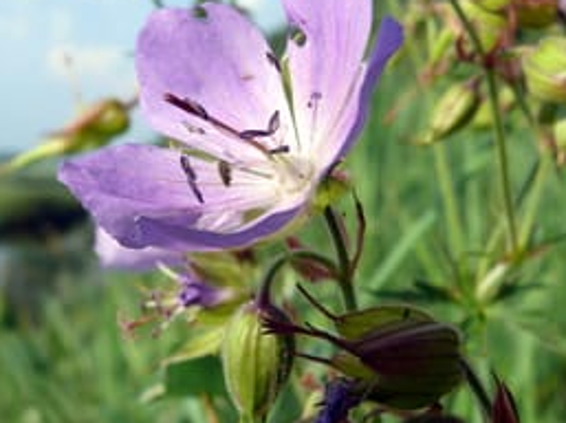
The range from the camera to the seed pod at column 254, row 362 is 15.5cm.
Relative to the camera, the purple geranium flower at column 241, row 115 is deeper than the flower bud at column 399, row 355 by 4.0cm.
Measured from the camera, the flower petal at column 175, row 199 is 16.6cm away.
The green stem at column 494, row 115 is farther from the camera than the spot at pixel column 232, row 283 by 3.0cm.
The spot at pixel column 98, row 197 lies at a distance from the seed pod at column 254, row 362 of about 2.1cm.
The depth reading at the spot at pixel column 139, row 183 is 16.2cm.
